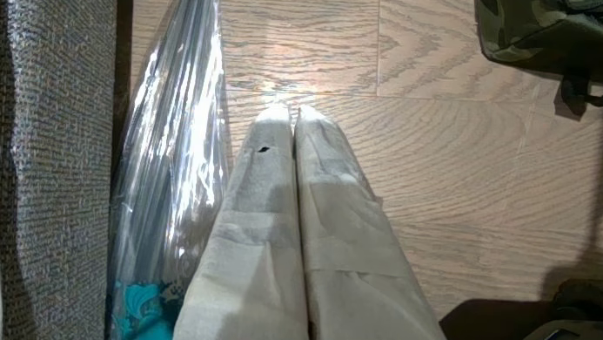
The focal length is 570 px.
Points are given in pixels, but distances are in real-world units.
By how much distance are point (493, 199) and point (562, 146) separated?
0.094 metres

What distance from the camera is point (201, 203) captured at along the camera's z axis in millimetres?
564

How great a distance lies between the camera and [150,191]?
0.544 meters

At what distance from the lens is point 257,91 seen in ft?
2.022

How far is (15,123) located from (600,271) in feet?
2.006

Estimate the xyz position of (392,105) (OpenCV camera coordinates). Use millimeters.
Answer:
(96, -70, 630)

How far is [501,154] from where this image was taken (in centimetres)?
64.1

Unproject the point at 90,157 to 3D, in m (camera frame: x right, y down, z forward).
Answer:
(-0.159, -0.009, 0.410)

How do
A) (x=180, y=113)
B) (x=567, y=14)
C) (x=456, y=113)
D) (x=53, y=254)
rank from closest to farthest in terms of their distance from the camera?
(x=53, y=254) → (x=567, y=14) → (x=180, y=113) → (x=456, y=113)

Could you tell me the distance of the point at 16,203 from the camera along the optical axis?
0.955 feet

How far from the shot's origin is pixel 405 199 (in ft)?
2.072

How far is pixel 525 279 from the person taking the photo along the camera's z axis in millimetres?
644

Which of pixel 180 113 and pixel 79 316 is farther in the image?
pixel 180 113

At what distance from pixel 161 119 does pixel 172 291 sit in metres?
0.172

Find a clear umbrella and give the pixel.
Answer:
[176, 119]

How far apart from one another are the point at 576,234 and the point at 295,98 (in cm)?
33.6

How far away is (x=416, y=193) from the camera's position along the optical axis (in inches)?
24.90

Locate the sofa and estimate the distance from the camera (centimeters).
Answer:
[54, 50], 32.3 centimeters

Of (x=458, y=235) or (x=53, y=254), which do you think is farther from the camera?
(x=458, y=235)
